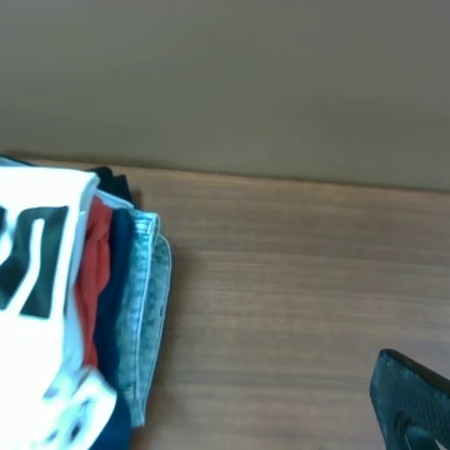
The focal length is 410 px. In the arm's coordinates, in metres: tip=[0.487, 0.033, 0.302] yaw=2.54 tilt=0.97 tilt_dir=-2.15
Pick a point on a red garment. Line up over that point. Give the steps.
Red garment: pixel (94, 270)
Spot straight below the gripper: (190, 432)
Gap right in the picture ~ -0.072 m
Gap up in the picture ~ 0.107 m
Picture right, in the arm's axes = (cos(yaw), sin(yaw)) = (cos(2.54), sin(2.54)) = (-0.824, 0.566)
Picture up, in the arm's axes = (-sin(yaw), cos(yaw)) = (-0.566, -0.824)
Move = gap right * picture right + gap up * picture up = -0.072 * (-0.824, 0.566) + 0.107 * (-0.566, -0.824) = (-0.001, -0.129) m
Goal = tip + move = (0.487, 0.033) + (-0.001, -0.129) = (0.486, -0.096) m
Length of the move = sqrt((-0.001)**2 + (-0.129)**2) = 0.129 m
Lined up before the move (within 0.02 m)? 0.129 >= 0.02, so no
